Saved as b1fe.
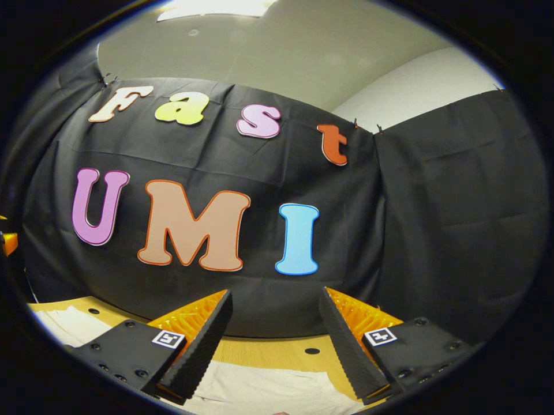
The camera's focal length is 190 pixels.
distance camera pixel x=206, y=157 58.2 cm
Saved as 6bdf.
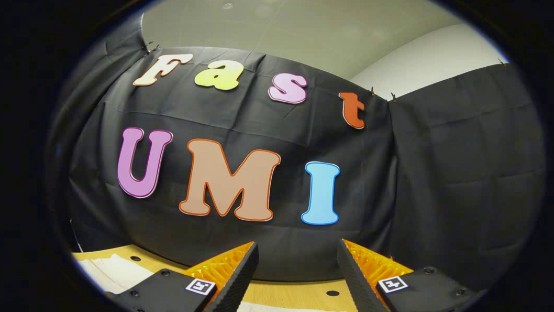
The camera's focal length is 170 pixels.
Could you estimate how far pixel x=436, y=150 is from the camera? 60.0 cm
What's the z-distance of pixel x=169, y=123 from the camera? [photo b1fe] 55.2 cm
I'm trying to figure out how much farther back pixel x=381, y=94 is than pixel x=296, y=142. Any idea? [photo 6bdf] 60.5 cm
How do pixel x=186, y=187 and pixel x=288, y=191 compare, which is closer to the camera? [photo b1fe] Pixel x=186, y=187
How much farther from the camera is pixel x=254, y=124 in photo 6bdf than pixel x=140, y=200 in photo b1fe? 16.5 cm
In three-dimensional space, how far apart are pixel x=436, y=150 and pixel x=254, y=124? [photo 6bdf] 96.0 cm
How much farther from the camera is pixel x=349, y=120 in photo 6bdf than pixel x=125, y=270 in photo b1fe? 35.9 cm
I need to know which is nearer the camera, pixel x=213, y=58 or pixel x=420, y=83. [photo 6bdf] Pixel x=213, y=58
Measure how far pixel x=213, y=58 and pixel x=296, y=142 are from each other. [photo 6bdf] 66.7 cm
